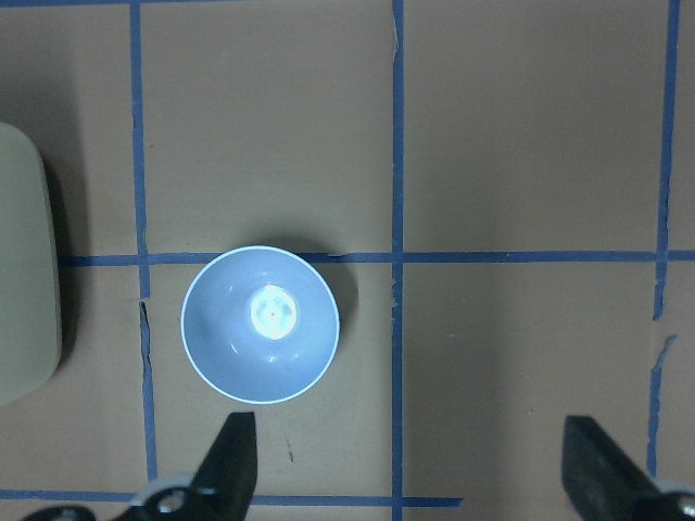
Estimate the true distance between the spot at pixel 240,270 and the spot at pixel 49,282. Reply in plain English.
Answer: My estimate is 14.8 centimeters.
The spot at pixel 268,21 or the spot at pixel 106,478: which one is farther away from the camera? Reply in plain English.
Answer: That would be the spot at pixel 106,478.
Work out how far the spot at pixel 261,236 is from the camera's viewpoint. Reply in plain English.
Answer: About 43.9 centimeters from the camera.
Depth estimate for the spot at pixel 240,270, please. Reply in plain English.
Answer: Roughly 41.6 centimeters.
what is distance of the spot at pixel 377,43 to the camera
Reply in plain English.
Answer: 41.0 centimeters or so.
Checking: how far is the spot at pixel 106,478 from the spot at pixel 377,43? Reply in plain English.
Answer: Straight line: 46.4 centimeters.
